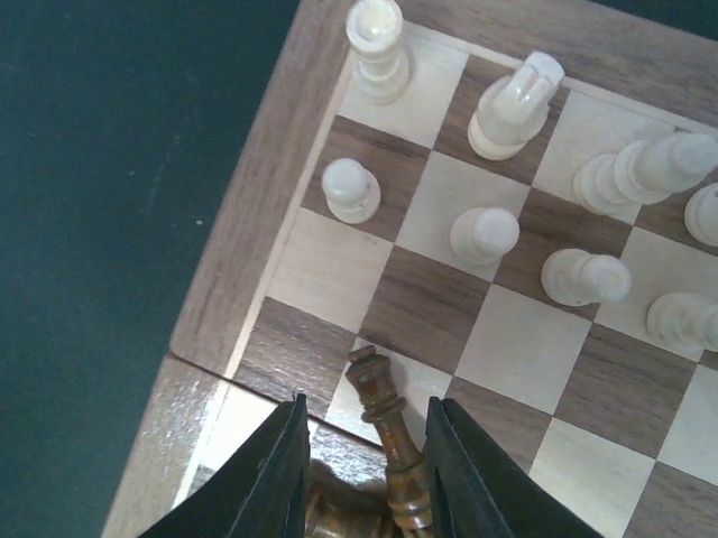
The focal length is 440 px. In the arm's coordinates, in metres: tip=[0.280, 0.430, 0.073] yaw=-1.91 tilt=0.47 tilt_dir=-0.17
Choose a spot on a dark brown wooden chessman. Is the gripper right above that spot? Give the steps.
Dark brown wooden chessman: at (370, 376)
Going straight down, the gripper lands at: (374, 388)
Error right in the image ~ -0.001 m
Error up in the image ~ 0.003 m
Image right, in the arm's axes = (cos(yaw), sin(yaw)) = (cos(-1.91), sin(-1.91)) = (-0.333, -0.943)
Image up, in the arm's axes = (-sin(yaw), cos(yaw)) = (0.943, -0.333)
Move = error right * image right + error up * image up = -0.001 * (-0.333, -0.943) + 0.003 * (0.943, -0.333) = (0.003, 0.000) m
Goal = tip + move = (0.280, 0.430) + (0.003, 0.000) = (0.283, 0.430) m
Distance to move = sqrt(0.003**2 + 0.000**2) = 0.003 m
Lined up (within 0.02 m)? 0.003 < 0.02, so yes
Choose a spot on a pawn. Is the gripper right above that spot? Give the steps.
Pawn: at (577, 277)
Going straight down, the gripper lands at: (374, 388)
Error right in the image ~ 0.049 m
Error up in the image ~ 0.031 m
Image right, in the arm's axes = (cos(yaw), sin(yaw)) = (cos(-1.91), sin(-1.91)) = (-0.333, -0.943)
Image up, in the arm's axes = (-sin(yaw), cos(yaw)) = (0.943, -0.333)
Move = error right * image right + error up * image up = 0.049 * (-0.333, -0.943) + 0.031 * (0.943, -0.333) = (0.013, -0.057) m
Goal = tip + move = (0.280, 0.430) + (0.013, -0.057) = (0.293, 0.373) m
Distance to move = sqrt(0.013**2 + (-0.057)**2) = 0.058 m
Lined up (within 0.02 m)? 0.058 >= 0.02, so no
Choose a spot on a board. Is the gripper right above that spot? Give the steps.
Board: at (604, 414)
Going straight down, the gripper lands at: (374, 388)
Error right in the image ~ 0.066 m
Error up in the image ~ -0.009 m
Image right, in the arm's axes = (cos(yaw), sin(yaw)) = (cos(-1.91), sin(-1.91)) = (-0.333, -0.943)
Image up, in the arm's axes = (-sin(yaw), cos(yaw)) = (0.943, -0.333)
Move = error right * image right + error up * image up = 0.066 * (-0.333, -0.943) + (-0.009) * (0.943, -0.333) = (-0.030, -0.059) m
Goal = tip + move = (0.280, 0.430) + (-0.030, -0.059) = (0.250, 0.371) m
Distance to move = sqrt((-0.030)**2 + (-0.059)**2) = 0.066 m
Lined up (within 0.02 m)? 0.066 >= 0.02, so no
